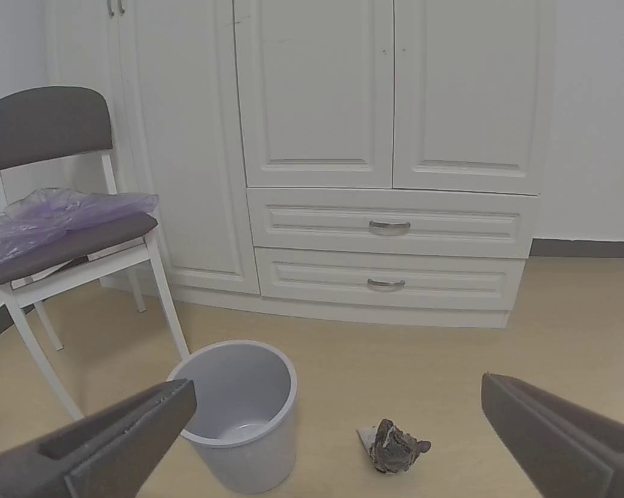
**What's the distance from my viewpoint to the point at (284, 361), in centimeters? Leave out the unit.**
55.3

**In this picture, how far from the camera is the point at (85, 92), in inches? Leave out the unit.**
29.4

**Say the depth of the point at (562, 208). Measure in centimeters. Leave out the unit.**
116.9

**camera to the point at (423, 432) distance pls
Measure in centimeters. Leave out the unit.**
62.3

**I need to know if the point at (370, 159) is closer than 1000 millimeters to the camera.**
yes

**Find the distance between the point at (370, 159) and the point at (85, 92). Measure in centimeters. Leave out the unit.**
86.5

